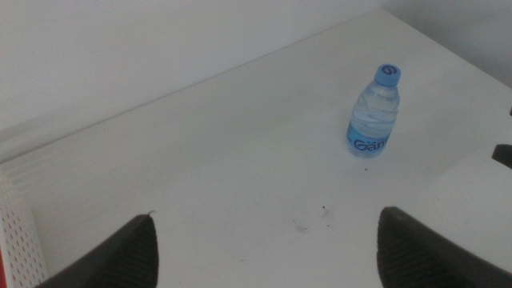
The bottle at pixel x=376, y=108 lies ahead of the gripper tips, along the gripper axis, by 39 centimetres.
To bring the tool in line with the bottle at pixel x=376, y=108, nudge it right.
